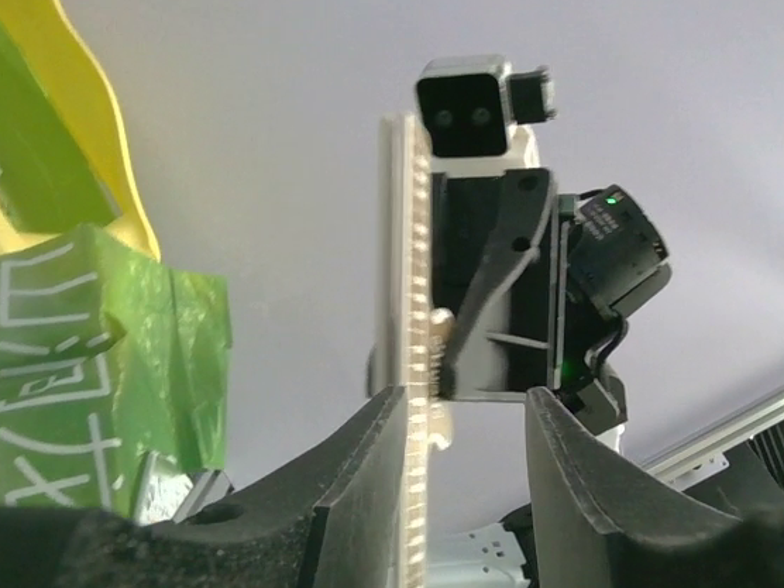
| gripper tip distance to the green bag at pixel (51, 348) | 215 mm |
